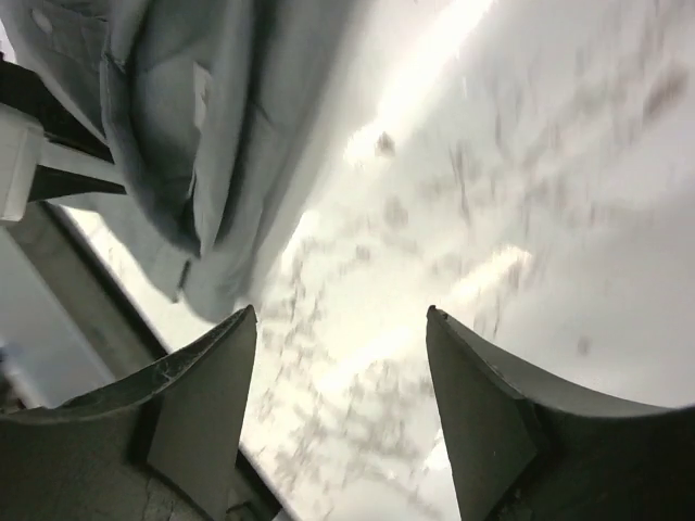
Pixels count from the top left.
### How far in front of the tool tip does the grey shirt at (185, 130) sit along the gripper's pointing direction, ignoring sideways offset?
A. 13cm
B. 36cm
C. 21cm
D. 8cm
A

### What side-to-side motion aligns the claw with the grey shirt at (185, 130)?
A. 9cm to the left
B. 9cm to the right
A

